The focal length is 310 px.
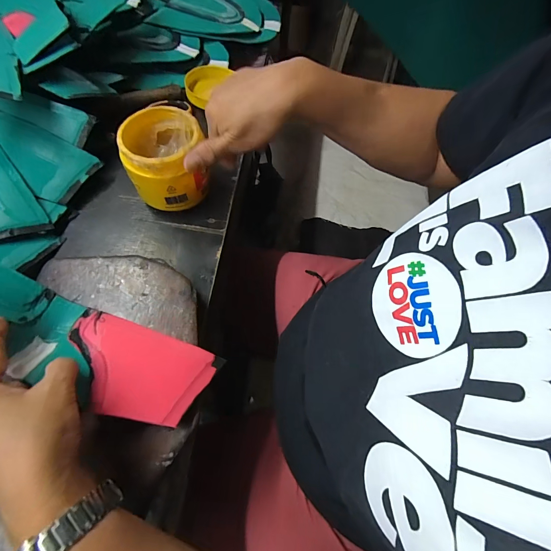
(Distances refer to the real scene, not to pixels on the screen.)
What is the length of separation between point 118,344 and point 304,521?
11.09 inches

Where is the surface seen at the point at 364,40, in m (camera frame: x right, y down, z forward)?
(0.479, -1.265, 1.685)

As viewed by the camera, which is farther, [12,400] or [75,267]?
[75,267]

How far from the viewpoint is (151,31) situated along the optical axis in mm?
515

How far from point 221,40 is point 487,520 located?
0.674 meters

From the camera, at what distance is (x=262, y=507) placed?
360mm

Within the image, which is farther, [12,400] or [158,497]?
[158,497]

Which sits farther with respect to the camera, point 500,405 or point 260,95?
point 260,95

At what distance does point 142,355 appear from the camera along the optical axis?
290 mm

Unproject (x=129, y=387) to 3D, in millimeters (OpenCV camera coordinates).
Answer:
(-126, 97, 271)

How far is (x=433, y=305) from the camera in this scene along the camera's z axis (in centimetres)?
20.3

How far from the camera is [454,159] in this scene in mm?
296

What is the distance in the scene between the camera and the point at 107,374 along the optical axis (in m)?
0.275

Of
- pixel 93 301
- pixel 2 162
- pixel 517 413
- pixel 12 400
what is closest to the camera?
pixel 517 413

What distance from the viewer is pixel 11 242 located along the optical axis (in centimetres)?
34.7

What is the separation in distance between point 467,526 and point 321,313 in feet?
0.616

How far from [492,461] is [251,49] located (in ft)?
2.120

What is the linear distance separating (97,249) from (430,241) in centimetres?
35.4

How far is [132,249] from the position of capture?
37.6cm

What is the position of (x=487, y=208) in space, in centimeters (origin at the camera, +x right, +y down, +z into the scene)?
(12.2, -3.9, 18.0)

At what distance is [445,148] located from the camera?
1.004 ft

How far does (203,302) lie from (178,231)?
0.104 metres

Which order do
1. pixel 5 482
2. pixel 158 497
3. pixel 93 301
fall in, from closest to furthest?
1. pixel 5 482
2. pixel 158 497
3. pixel 93 301
